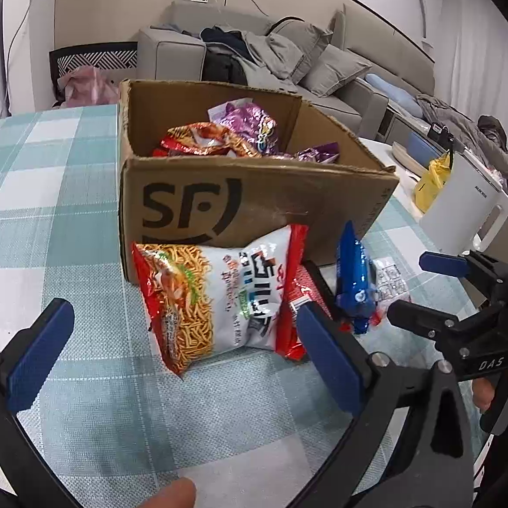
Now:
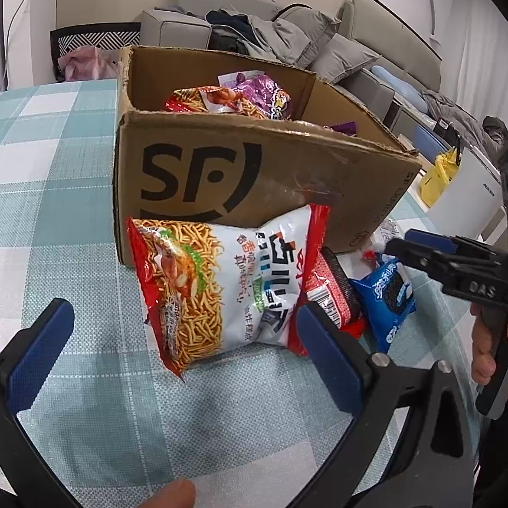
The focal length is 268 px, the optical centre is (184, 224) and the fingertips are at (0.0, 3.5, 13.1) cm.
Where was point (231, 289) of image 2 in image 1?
[219, 300]
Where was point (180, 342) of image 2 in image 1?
[178, 345]
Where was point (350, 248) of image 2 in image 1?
[334, 260]
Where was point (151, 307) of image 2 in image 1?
[153, 317]
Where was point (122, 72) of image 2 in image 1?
[121, 112]
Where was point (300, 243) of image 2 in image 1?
[280, 259]
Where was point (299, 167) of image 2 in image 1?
[277, 194]
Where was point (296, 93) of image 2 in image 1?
[282, 117]
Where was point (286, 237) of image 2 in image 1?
[266, 254]
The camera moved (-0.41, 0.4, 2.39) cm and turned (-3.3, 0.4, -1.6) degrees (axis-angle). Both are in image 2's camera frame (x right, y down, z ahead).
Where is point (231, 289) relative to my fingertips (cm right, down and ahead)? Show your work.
Match in image 1: (219, 300)
Lens distortion: small
Corrected for the turn = (219, 300) rotated by (3.3, -0.4, 1.6) degrees = (215, 284)
Parallax in x = 215 - 231 = -16 px
Pixels from centre = 215 - 184 = 31 px
Depth = (focal length · move right - pixels from centre · move ahead) / parallax = (268 · (-0.41) - 31 · 2.39) / (-16) = (-109.88 - 74.09) / (-16) = -183.97 / (-16) = 11.5 cm
Right of the camera = (x - centre x) · depth / focal length = (231 - 184) · 11.5 / 268 = 2.0 cm
Down from the camera = (y - centre y) · depth / focal length = (289 - 224) · 11.5 / 268 = 2.8 cm
From the fingertips = (right, down, depth) - fingertips = (2.0, 2.8, 11.5) - (0.0, 3.5, 13.1) = (2.0, -0.7, -1.6) cm
If I closed now, would that point be between the fingertips? maybe
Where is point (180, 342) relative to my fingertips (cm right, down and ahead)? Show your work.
Match in image 1: (178, 345)
Lens distortion: too large to triangulate
Depth by eye ≈ 11.2 cm
Right of the camera ≈ -0.2 cm
Down from the camera ≈ 5.3 cm
From the fingertips = (right, down, depth) - fingertips = (-0.2, 5.3, 11.2) - (0.0, 3.5, 13.1) = (-0.2, 1.8, -1.9) cm
If I closed now, would that point be between the fingertips? maybe
